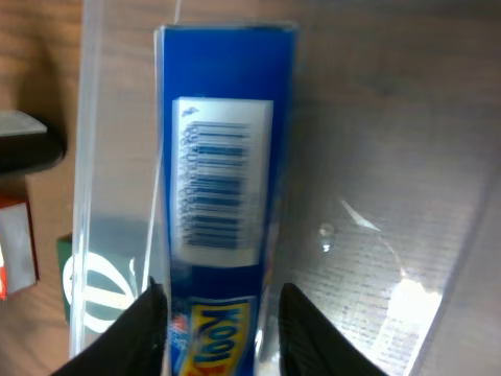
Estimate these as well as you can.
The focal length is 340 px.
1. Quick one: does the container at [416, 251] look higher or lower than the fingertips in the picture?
higher
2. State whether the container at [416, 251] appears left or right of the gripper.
right
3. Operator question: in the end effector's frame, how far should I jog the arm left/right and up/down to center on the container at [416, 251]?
right by 0.089m, then down by 0.020m
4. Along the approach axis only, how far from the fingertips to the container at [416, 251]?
0.057m
